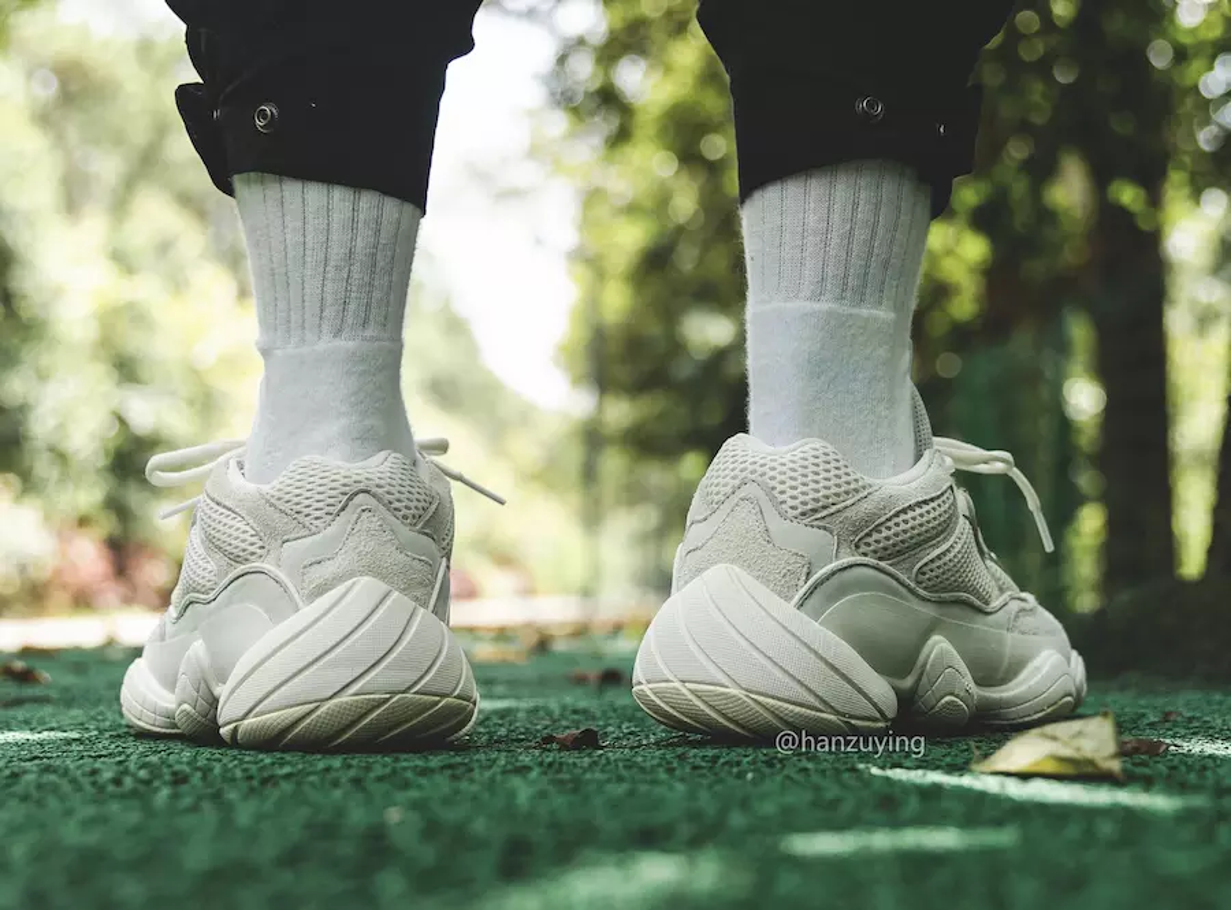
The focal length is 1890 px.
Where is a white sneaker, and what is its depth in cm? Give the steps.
Location: (847, 601)
Edge pixels: (674, 593), (1060, 626)
Apparent span = sqrt((1060 - 674)^2 + (626 - 593)^2) = 387 px
Real span: about 14.6 cm
Depth = focal length * real span / apparent span = 1890 * 14.6 / 387 = 71.3 cm
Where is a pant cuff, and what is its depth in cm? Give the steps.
Location: (848, 130)
Edge pixels: (736, 119), (974, 141)
Apparent span = sqrt((974 - 736)^2 + (141 - 119)^2) = 239 px
Real span: about 9.4 cm
Depth = focal length * real span / apparent span = 1890 * 9.4 / 239 = 74.3 cm
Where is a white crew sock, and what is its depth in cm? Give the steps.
Location: (836, 309)
Edge pixels: (836, 446), (839, 164)
Apparent span = sqrt((839 - 836)^2 + (446 - 164)^2) = 282 px
Real span: about 11.2 cm
Depth = focal length * real span / apparent span = 1890 * 11.2 / 282 = 75.1 cm
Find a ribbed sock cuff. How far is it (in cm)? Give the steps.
Location: (326, 260)
Edge pixels: (235, 186), (401, 322)
Apparent span = sqrt((401 - 235)^2 + (322 - 186)^2) = 215 px
Real span: about 8.4 cm
Depth = focal length * real span / apparent span = 1890 * 8.4 / 215 = 73.8 cm
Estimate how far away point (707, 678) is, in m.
0.68
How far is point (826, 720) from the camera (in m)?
0.68
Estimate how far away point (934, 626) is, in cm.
73.2
